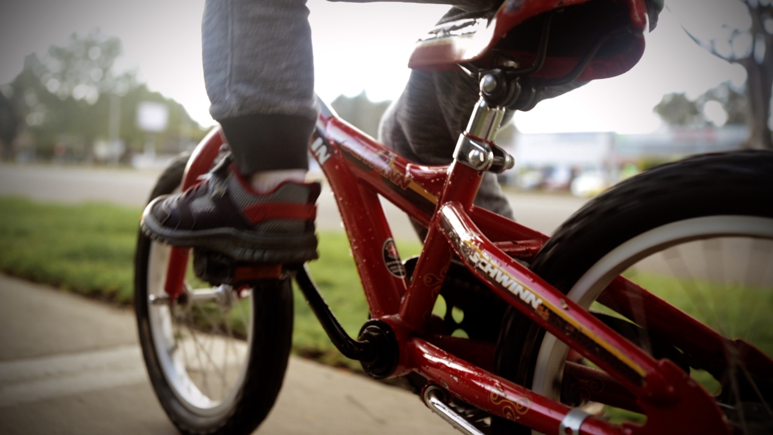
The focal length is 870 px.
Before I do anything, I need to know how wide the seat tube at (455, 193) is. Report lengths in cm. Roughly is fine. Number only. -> 3
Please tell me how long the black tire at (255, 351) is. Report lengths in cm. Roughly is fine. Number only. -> 34
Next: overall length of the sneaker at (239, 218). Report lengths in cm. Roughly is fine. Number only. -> 18
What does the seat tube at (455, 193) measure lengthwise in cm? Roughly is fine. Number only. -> 24
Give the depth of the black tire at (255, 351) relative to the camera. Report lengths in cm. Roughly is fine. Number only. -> 113
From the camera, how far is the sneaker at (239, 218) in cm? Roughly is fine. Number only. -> 90
